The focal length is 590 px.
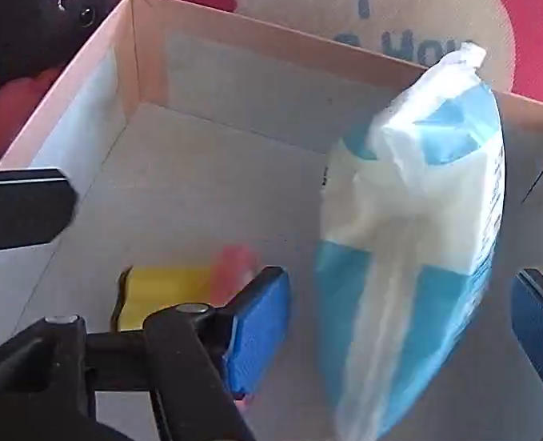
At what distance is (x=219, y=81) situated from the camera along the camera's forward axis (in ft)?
0.846

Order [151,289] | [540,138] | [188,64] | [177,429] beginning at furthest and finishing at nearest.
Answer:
[188,64] → [540,138] → [151,289] → [177,429]

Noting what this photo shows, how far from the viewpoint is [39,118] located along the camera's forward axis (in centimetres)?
19.6

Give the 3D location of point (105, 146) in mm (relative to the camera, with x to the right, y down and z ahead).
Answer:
(-76, -31, 262)

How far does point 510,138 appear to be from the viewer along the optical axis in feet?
0.740

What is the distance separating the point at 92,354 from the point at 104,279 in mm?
149

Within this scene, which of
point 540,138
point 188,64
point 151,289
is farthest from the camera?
point 188,64

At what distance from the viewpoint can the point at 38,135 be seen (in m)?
0.200

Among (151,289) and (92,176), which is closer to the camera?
(151,289)

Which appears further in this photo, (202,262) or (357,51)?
(202,262)

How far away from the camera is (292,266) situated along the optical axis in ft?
0.801

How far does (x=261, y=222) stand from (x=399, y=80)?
0.083 meters

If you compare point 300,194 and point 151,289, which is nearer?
point 151,289

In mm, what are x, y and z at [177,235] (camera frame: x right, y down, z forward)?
(-40, 7, 248)

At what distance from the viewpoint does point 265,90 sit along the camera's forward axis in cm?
25.2

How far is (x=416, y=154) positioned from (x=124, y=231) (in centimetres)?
15.5

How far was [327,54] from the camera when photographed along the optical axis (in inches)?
8.92

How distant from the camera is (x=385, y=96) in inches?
9.13

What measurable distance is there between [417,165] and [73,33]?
0.560 ft

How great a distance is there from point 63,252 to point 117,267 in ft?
0.082

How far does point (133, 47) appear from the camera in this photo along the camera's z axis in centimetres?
25.4

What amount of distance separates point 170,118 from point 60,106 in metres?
0.078

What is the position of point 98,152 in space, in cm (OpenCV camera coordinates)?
(-7.7, -2.8, 25.6)
